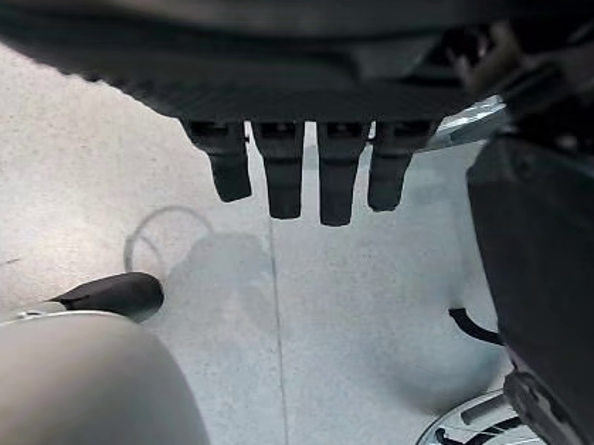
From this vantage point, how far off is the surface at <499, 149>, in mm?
61 mm.
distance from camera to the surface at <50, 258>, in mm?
About 557 mm.
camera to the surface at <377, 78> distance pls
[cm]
6.4 cm, roughly.
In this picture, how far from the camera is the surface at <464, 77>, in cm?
That's 6.4 cm.
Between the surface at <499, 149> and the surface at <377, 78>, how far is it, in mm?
Around 20 mm.
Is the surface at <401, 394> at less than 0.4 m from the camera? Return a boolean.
False
